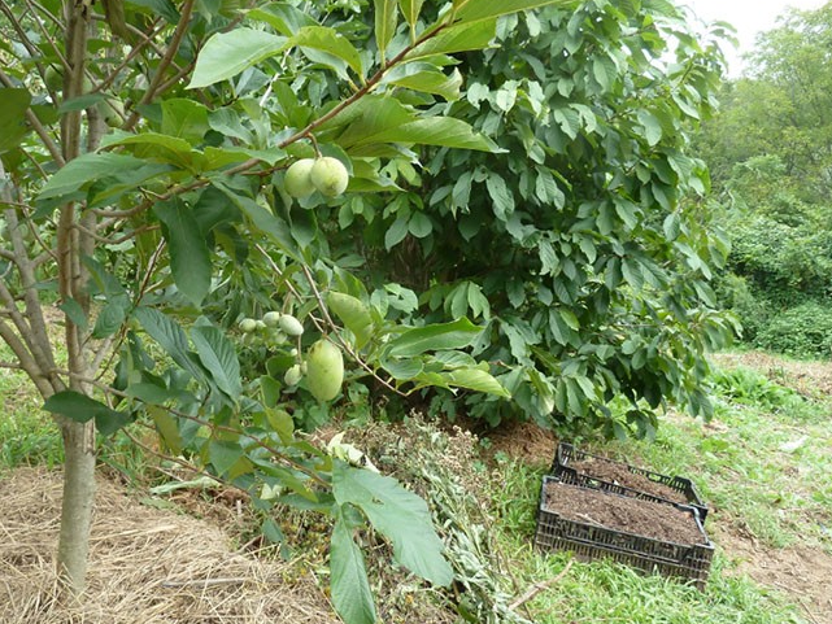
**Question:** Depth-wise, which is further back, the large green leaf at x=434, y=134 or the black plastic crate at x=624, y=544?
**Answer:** black plastic crate

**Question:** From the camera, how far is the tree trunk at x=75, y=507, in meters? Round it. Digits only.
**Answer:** 1.80

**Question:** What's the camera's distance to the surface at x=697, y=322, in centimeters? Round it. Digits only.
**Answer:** 351

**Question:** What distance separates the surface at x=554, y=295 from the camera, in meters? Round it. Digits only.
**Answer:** 3.43

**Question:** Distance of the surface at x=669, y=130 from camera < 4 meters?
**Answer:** Yes.

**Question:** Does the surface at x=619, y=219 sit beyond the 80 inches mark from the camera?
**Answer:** Yes.

